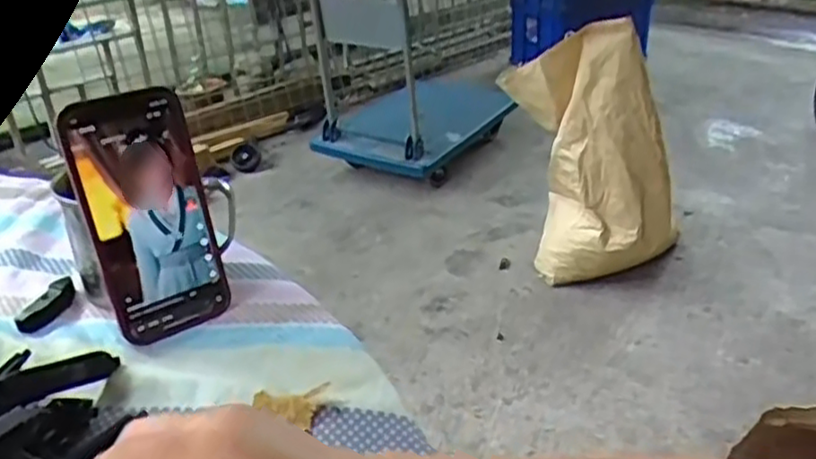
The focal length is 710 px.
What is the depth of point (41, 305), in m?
0.484
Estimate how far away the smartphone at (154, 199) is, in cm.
46.1
